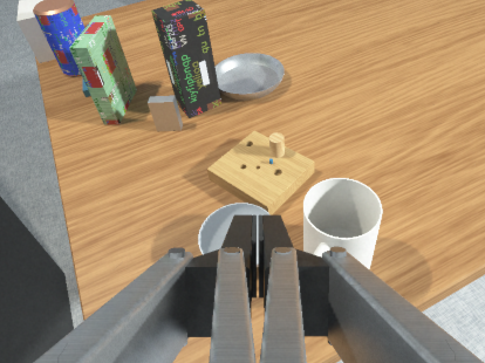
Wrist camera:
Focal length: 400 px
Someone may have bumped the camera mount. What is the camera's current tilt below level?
about 48 deg
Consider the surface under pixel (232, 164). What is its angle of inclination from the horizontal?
about 0 deg
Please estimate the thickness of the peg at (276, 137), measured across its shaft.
about 19 millimeters
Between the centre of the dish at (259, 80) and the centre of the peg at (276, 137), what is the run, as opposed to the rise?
about 196 millimeters
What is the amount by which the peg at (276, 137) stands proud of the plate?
about 26 millimeters
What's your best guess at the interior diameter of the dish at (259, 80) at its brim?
about 118 millimeters
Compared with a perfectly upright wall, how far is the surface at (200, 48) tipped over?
about 0 deg
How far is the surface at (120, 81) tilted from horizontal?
about 90 deg
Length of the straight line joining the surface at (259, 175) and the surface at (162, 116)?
about 183 millimeters
